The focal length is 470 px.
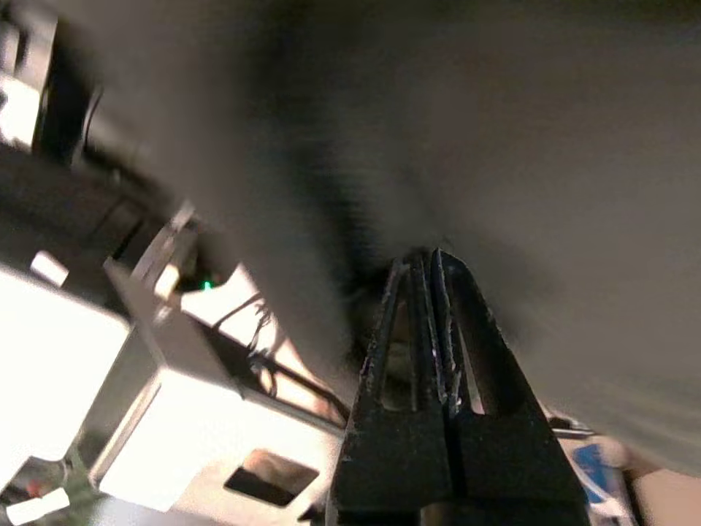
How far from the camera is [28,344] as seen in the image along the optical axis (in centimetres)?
28.7

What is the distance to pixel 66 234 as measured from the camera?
13.28 inches

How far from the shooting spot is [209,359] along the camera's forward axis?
316 millimetres

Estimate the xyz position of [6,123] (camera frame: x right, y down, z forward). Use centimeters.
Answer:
(-41.5, -16.9, 59.8)

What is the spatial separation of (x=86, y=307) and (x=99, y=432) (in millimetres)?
98

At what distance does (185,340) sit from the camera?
313mm

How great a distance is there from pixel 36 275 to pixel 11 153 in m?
0.14

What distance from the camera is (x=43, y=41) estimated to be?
533 millimetres

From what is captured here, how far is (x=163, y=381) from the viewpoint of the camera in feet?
0.95

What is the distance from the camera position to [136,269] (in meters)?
0.37

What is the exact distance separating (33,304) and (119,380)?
6.9 centimetres

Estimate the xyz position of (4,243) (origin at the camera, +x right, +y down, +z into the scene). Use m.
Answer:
(-0.202, -0.011, 0.288)

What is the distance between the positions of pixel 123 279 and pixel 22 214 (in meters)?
0.09

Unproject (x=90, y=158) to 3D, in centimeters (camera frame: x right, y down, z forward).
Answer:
(-33.1, -13.4, 62.4)

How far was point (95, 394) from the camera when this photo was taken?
0.32 meters

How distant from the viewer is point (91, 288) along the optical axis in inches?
11.70
